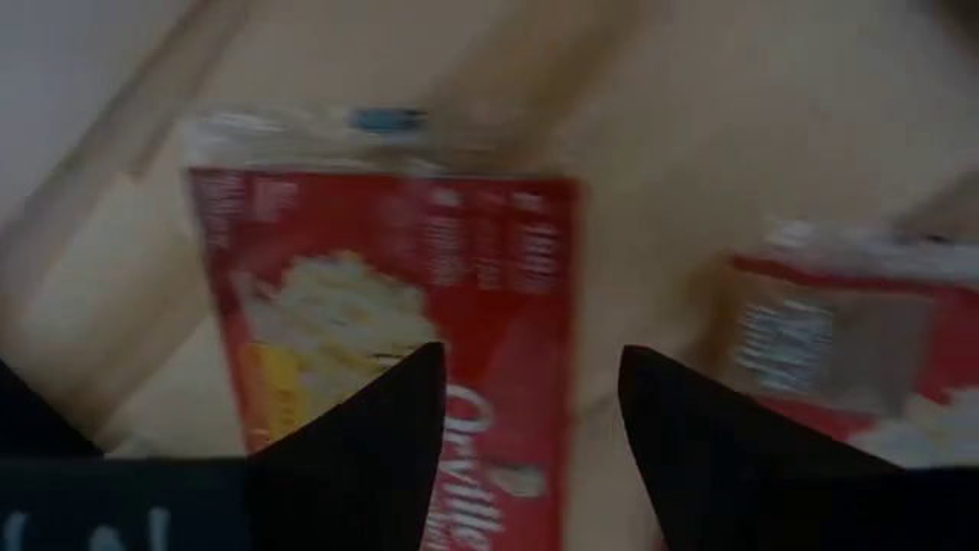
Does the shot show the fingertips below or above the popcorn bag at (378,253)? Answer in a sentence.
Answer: The fingertips appear below the popcorn bag at (378,253) in the shot.
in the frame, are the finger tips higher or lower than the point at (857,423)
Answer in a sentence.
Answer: In the frame, the finger tips appear higher than the point at (857,423).
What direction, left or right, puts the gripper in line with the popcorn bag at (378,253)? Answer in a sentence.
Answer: Relative to the gripper, the popcorn bag at (378,253) is on the left.
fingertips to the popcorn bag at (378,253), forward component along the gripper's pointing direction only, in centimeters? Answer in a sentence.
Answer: Along the gripper's pointing direction, the popcorn bag at (378,253) lies ahead of the fingertips by 1.4 centimeters.
